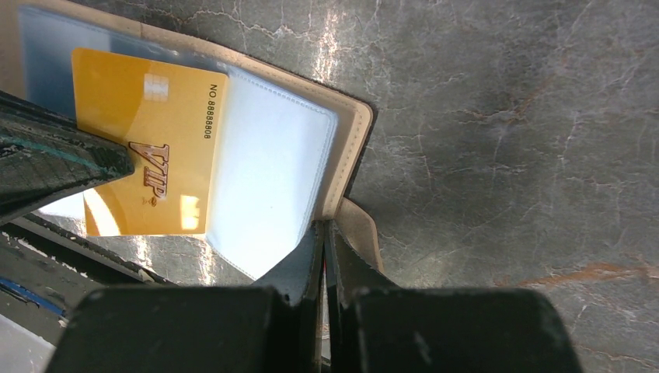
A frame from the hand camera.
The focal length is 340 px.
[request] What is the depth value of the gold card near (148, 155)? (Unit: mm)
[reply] 145
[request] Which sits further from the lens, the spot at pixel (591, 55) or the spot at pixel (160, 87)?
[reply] spot at pixel (160, 87)
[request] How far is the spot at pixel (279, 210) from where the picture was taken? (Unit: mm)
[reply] 155
